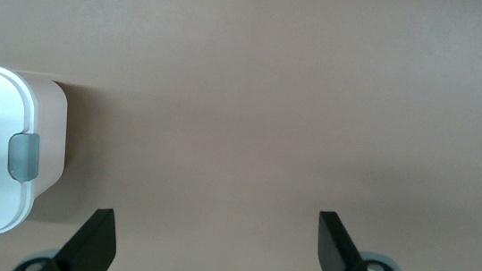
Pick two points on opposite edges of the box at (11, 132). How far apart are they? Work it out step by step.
True size ≈ 21.9 cm
Endpoints: (11, 71), (11, 228)
Apparent size = 228 - 71 = 157 px
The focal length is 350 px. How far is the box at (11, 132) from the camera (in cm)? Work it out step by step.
Depth = focal length × true size / apparent size = 350 × 21.9 / 157 = 48.8 cm
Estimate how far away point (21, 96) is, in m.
0.46
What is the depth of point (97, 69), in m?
0.61
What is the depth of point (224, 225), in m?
0.62
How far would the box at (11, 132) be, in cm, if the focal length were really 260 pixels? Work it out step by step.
Depth = focal length × true size / apparent size = 260 × 21.9 / 157 = 36.3 cm
